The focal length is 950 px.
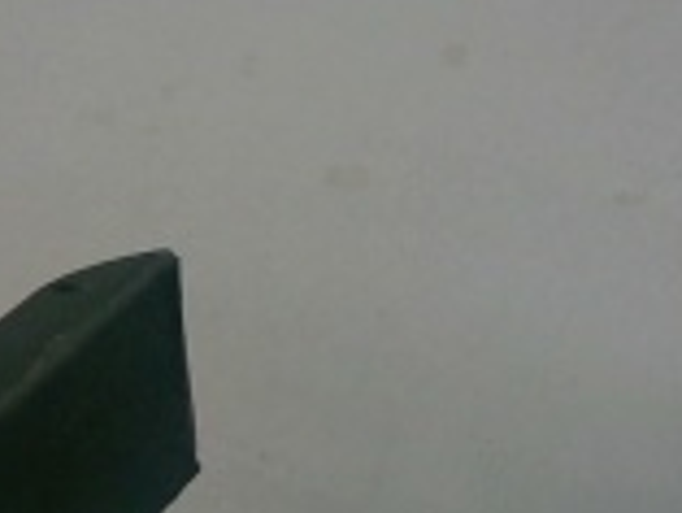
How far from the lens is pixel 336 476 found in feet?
0.533

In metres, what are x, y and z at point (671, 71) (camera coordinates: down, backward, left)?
(-0.043, -0.209, -0.076)

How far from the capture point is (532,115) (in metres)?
0.208

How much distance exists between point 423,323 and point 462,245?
0.020 m

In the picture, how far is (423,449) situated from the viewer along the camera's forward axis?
16.2 centimetres

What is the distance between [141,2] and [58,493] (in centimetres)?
20.6

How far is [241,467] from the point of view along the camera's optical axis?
167 mm

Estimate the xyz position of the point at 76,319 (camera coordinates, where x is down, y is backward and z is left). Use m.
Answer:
(0.005, -0.082, 0.021)

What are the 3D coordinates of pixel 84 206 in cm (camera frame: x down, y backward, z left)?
(-1.1, -21.5, 5.3)

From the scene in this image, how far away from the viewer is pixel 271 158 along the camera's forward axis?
0.214 metres

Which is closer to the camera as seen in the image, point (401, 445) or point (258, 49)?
point (401, 445)

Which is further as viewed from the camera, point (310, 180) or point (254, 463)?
point (310, 180)

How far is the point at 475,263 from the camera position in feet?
0.606

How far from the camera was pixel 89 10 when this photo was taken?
0.866 feet

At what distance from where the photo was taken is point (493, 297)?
0.587 ft

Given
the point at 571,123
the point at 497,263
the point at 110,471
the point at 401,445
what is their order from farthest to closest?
the point at 571,123 → the point at 497,263 → the point at 401,445 → the point at 110,471

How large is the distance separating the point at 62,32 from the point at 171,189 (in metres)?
0.071

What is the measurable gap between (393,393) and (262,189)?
60 millimetres

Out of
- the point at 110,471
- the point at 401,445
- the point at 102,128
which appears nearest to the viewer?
the point at 110,471

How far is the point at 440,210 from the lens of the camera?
0.195 m

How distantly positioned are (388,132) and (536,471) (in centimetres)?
8.9

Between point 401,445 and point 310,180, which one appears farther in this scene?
point 310,180
